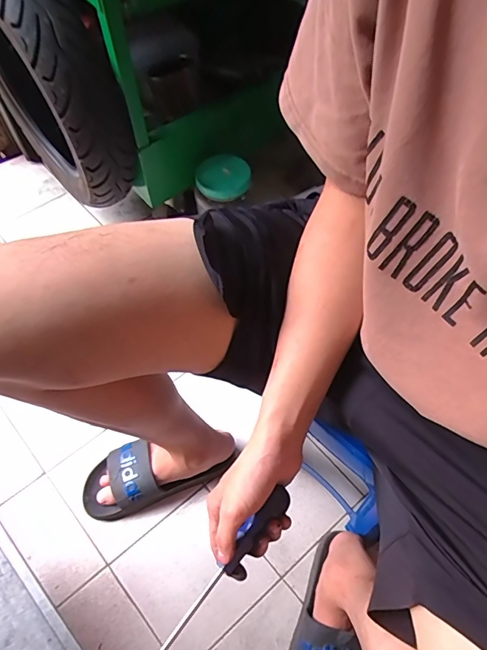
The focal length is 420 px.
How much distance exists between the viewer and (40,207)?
3.636 feet

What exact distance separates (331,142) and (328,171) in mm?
26

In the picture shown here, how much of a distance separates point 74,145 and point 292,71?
46.1 cm

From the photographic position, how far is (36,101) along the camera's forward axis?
0.844 meters

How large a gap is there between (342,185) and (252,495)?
0.281 meters

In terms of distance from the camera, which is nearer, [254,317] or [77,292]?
[77,292]

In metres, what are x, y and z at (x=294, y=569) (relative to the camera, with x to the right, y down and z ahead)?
(0.083, 0.400, 0.639)

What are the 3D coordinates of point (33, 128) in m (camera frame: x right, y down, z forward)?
(-0.416, -0.379, 0.915)

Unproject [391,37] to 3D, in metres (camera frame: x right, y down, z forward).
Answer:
(0.086, -0.163, 0.269)

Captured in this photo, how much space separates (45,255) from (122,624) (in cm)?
57.2

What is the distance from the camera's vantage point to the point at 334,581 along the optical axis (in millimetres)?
540

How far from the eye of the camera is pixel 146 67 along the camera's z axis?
2.909 ft

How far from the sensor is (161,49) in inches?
35.36

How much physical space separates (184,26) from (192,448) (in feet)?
2.696

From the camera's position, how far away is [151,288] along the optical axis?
0.357m

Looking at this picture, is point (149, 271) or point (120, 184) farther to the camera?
point (120, 184)

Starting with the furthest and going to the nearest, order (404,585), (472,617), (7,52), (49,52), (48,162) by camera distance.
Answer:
(48,162) → (7,52) → (49,52) → (404,585) → (472,617)

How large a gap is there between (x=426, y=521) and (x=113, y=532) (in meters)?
0.535

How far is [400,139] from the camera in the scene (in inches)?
10.60

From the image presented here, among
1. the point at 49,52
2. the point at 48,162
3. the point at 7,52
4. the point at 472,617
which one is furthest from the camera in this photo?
the point at 48,162

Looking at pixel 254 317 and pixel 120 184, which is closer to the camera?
pixel 254 317

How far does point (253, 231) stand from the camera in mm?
414

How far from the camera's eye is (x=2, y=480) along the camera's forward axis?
71.8cm
